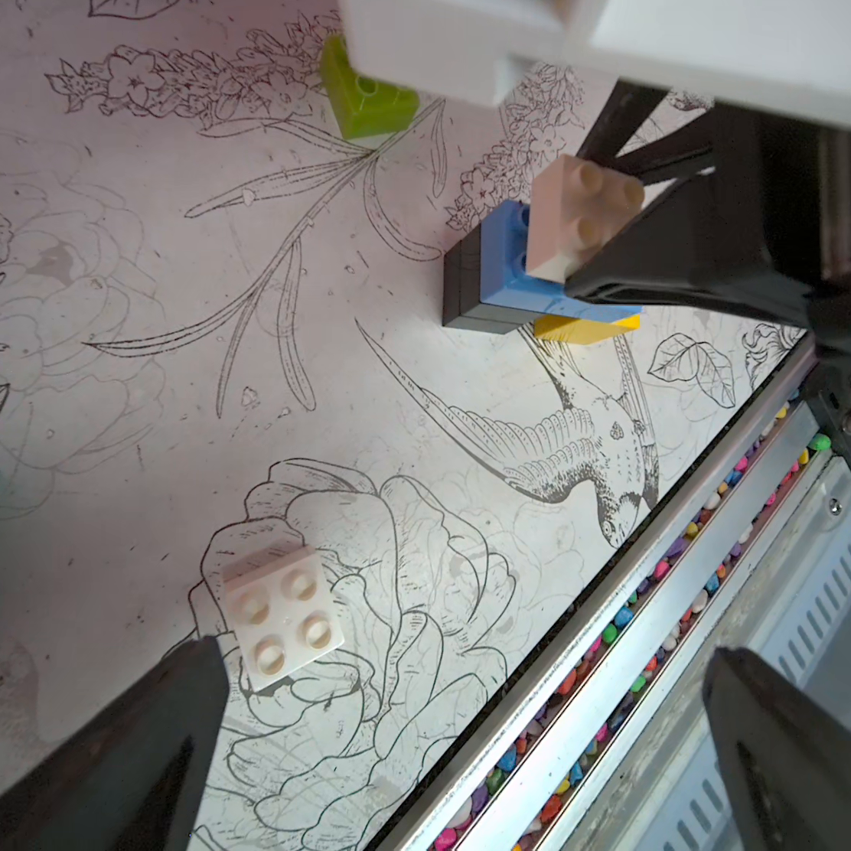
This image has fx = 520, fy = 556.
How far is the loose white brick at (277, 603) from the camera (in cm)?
17.8
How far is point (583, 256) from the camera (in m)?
0.16
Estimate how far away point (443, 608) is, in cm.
21.6
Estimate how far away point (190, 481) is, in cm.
18.4
